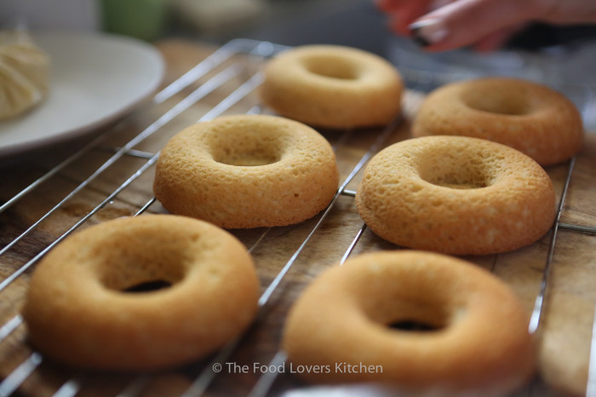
Q1. The baked donut at (150,319): less than 10 cm from camera?
A1. no

Q2. The donut hole at (142,267): less than 60 cm from camera?
A2. yes

Q3. The point at (298,198): less than 20 cm from camera?
A3. no

